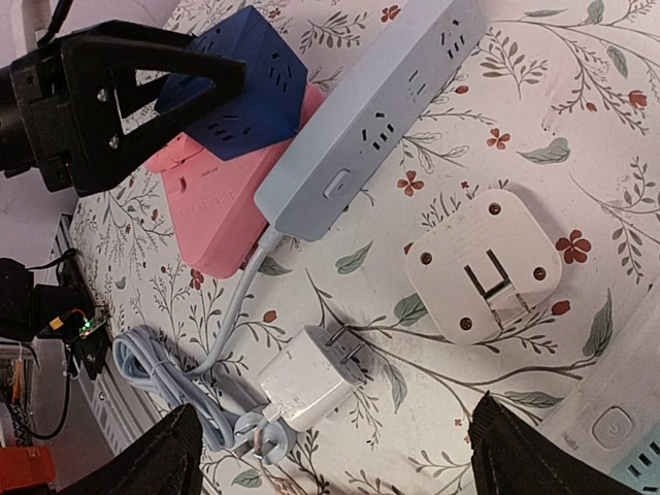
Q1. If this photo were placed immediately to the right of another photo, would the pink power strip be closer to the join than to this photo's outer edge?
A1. yes

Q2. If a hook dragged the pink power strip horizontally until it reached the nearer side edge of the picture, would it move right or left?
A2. left

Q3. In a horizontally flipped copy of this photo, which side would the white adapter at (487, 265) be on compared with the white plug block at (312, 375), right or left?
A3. left

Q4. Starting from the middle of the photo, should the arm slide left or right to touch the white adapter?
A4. right

